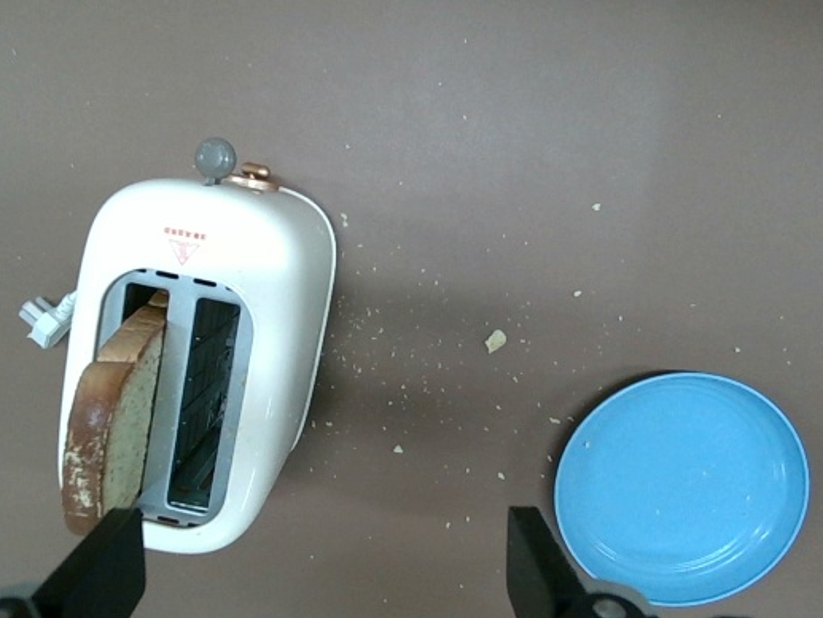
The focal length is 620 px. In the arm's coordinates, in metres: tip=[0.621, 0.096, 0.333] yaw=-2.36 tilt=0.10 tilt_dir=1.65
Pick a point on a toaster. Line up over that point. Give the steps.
Toaster: at (196, 360)
Where the gripper would land: (382, 293)
Error right in the picture ≈ -0.105 m
Error up in the picture ≈ -0.015 m
Picture right, in the arm's axes = (cos(yaw), sin(yaw)) = (cos(-2.36), sin(-2.36)) = (-0.710, -0.704)
Picture up, in the arm's axes = (-sin(yaw), cos(yaw)) = (0.704, -0.710)
Move = error right · picture right + error up · picture up = -0.105 · (-0.710, -0.704) + (-0.015) · (0.704, -0.710) = (0.064, 0.085) m
Goal = tip + move = (0.621, 0.096) + (0.064, 0.085) = (0.685, 0.181) m
Length of the move = √(0.064² + 0.085²) = 0.106 m
Lined up before moving (within 0.02 m)? 0.106 ≥ 0.02, so no
